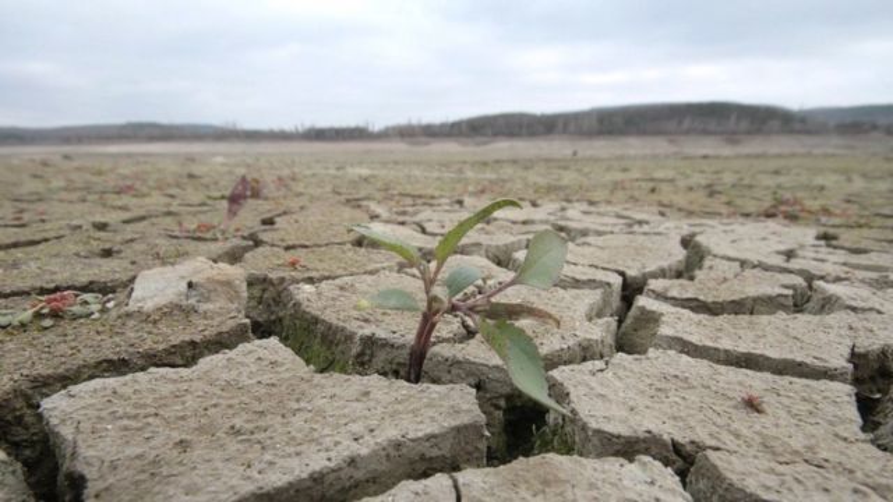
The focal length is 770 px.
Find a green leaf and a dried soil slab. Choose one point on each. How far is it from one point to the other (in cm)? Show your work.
Green leaf: at (519, 360), depth ≈ 28.3 cm
Dried soil slab: at (712, 414), depth ≈ 30.9 cm
Difference in the image plane ≈ 8.4 cm
Depth difference = 30.9 - 28.3 = 2.6 cm
Straight-line distance = sqrt(difference in the image plane^2 + depth difference^2) = sqrt(8.4^2 + 2.6^2) = 8.8 cm
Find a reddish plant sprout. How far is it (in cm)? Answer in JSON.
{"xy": [475, 300], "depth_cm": 31.6}
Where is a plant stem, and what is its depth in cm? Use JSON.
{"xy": [420, 347], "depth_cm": 33.4}
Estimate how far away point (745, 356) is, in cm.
37.3
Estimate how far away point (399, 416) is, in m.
0.293
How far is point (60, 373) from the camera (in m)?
0.323
